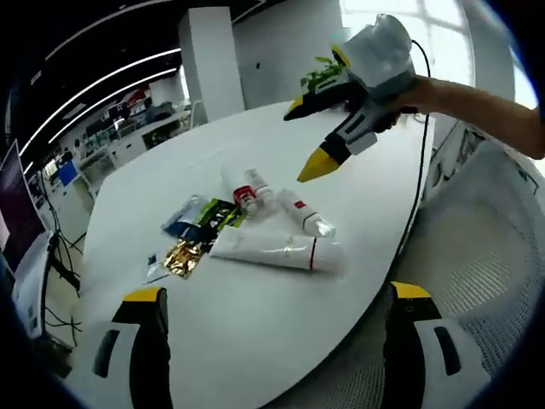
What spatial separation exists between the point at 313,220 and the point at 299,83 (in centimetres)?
295.8

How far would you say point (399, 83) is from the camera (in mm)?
108

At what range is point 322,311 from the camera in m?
0.180

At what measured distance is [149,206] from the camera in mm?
388

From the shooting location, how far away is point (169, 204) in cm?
38.5

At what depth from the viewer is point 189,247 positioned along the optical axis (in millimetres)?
276

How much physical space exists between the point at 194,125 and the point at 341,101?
1917 mm

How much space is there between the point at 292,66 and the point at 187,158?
2745 mm

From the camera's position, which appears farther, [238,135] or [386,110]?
[238,135]

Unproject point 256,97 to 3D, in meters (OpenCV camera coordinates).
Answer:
(-0.377, -2.143, 3.150)

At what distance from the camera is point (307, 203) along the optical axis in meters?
0.332

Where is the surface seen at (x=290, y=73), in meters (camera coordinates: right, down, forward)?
(0.254, -2.160, 2.399)

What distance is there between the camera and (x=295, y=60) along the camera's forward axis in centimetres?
218.5

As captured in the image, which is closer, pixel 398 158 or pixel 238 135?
pixel 398 158

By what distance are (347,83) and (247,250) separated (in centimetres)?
25.7

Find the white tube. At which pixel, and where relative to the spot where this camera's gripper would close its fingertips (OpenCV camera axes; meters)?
(277, 250), offset (0.005, 0.010, 0.106)

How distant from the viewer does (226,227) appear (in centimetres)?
29.4
